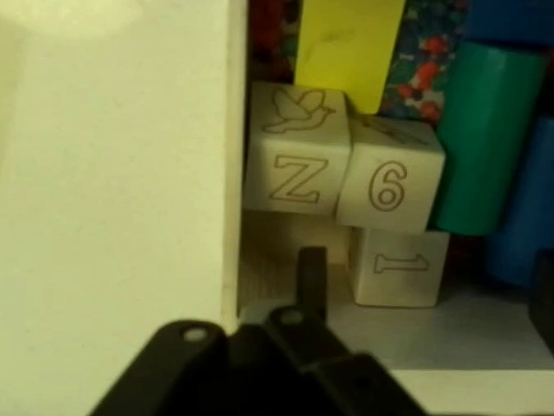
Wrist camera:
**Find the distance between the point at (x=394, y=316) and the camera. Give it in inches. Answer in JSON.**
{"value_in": 8.1}

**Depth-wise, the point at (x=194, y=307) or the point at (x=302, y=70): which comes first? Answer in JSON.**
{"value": "point at (x=302, y=70)"}

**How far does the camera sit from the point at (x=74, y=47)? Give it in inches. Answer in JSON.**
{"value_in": 7.8}

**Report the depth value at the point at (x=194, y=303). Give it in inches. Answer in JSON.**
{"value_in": 9.5}

